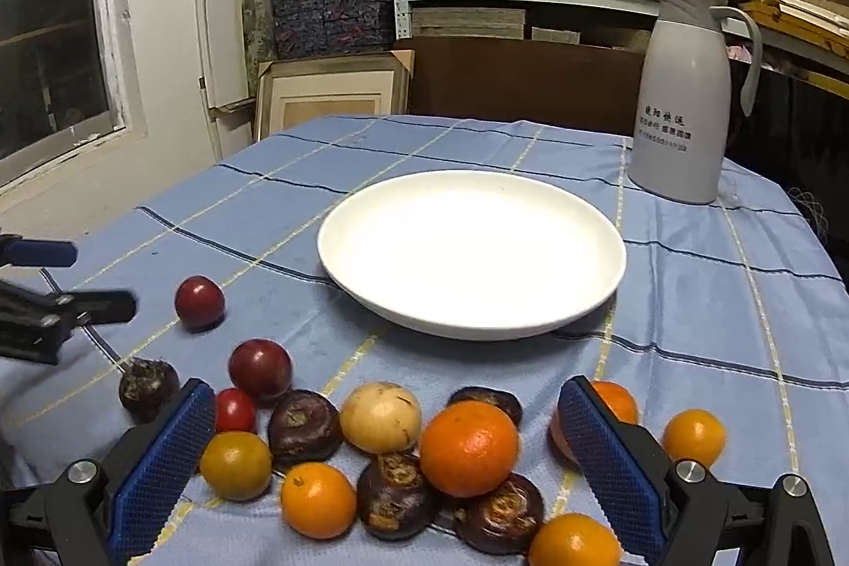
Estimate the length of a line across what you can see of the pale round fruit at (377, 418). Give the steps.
Actual size ≈ 4.1 cm
Edges: (340, 418), (421, 418)
Size in the image = 421 - 340 = 81 px
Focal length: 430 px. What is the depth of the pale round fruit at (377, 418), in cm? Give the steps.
Distance = focal length * actual size / size in the image = 430 * 4.1 / 81 = 21.8 cm
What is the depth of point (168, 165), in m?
1.384
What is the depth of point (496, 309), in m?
0.304
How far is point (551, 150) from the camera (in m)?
0.641
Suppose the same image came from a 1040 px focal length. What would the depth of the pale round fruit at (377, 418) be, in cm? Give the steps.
Distance = focal length * actual size / size in the image = 1040 * 4.1 / 81 = 52.6 cm
